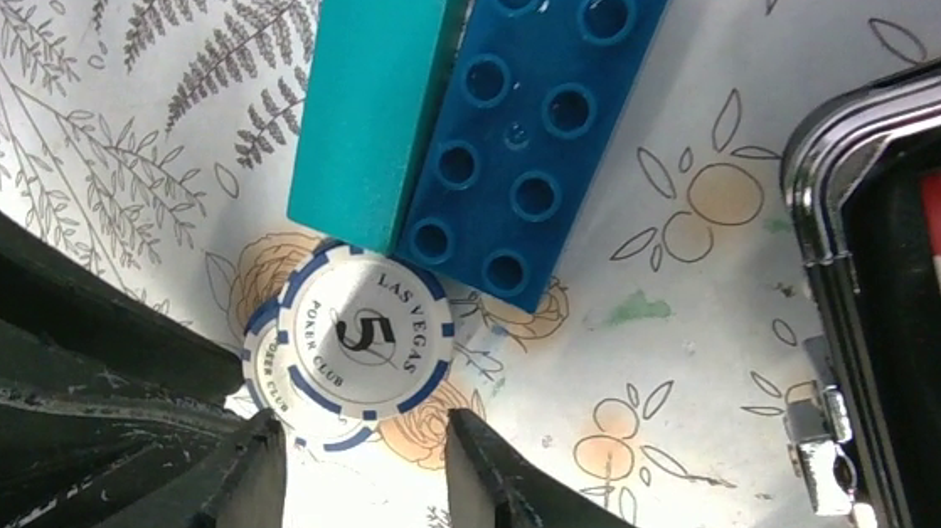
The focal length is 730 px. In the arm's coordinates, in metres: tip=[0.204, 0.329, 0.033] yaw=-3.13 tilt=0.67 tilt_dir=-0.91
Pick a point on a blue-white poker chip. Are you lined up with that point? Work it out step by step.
Blue-white poker chip: at (364, 320)
Spot straight below the gripper: (401, 387)
Error right in the picture ≈ -0.009 m
Error up in the picture ≈ 0.015 m
Picture right, in the arm's axes = (cos(yaw), sin(yaw)) = (cos(-3.13), sin(-3.13)) = (-1.000, -0.012)
Picture up, in the arm's axes = (-sin(yaw), cos(yaw)) = (0.012, -1.000)
Move = error right × picture right + error up × picture up = -0.009 × (-1.000, -0.012) + 0.015 × (0.012, -1.000) = (0.009, -0.015) m
Goal = tip + move = (0.204, 0.329) + (0.009, -0.015) = (0.213, 0.314) m
Distance to move = √(0.009² + (-0.015)²) = 0.017 m
Lined up (within 0.02 m)? 0.017 < 0.02, so yes
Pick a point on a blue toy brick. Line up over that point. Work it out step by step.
Blue toy brick: at (568, 12)
Spot straight below the gripper: (401, 387)
Error right in the picture ≈ 0.031 m
Error up in the picture ≈ 0.078 m
Picture right, in the arm's axes = (cos(yaw), sin(yaw)) = (cos(-3.13), sin(-3.13)) = (-1.000, -0.012)
Picture up, in the arm's axes = (-sin(yaw), cos(yaw)) = (0.012, -1.000)
Move = error right × picture right + error up × picture up = 0.031 × (-1.000, -0.012) + 0.078 × (0.012, -1.000) = (-0.030, -0.078) m
Goal = tip + move = (0.204, 0.329) + (-0.030, -0.078) = (0.174, 0.251) m
Distance to move = √((-0.030)² + (-0.078)²) = 0.084 m
Lined up already (within 0.02 m)? 0.084 ≥ 0.02, so no
